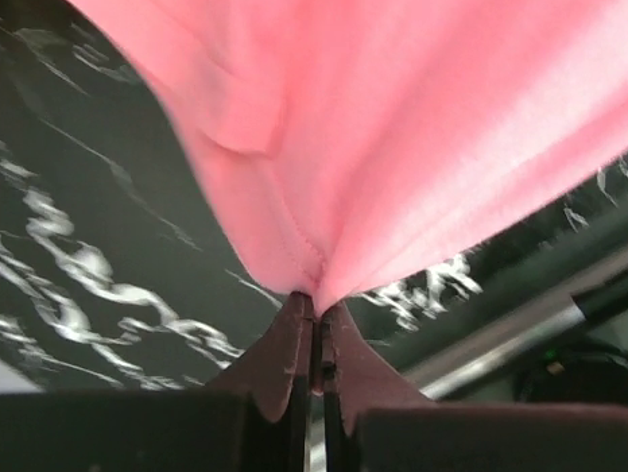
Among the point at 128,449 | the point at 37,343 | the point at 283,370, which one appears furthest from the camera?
the point at 37,343

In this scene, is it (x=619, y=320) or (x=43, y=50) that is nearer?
(x=43, y=50)

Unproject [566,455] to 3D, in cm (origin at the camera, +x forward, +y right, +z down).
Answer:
(3.1, 1.5, 1.3)

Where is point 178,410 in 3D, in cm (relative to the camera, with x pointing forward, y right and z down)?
(3.3, -0.9, 1.1)

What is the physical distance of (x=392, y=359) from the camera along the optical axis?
308mm

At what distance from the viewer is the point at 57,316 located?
11.98 inches

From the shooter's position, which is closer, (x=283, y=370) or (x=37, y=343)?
(x=283, y=370)

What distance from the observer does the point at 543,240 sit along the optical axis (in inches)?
10.33

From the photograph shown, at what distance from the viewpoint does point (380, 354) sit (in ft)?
1.00

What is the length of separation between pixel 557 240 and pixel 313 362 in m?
0.21

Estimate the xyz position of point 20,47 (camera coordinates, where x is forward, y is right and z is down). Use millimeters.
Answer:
(232, -128, -82)

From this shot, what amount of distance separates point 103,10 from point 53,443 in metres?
0.21

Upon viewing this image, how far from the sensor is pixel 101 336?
0.31 meters

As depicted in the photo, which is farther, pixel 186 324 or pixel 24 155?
pixel 186 324

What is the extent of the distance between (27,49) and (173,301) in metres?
0.14

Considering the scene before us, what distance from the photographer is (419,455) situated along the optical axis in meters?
0.03

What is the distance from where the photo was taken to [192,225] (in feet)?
0.89

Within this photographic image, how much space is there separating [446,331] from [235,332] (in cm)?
12.1

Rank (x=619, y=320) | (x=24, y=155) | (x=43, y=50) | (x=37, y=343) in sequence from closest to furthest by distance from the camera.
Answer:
(x=43, y=50) → (x=24, y=155) → (x=619, y=320) → (x=37, y=343)

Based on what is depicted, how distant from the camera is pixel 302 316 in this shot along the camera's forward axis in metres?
0.12

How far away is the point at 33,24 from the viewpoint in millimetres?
227

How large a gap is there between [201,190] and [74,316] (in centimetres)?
11.5

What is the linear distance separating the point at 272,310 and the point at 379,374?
0.21 m
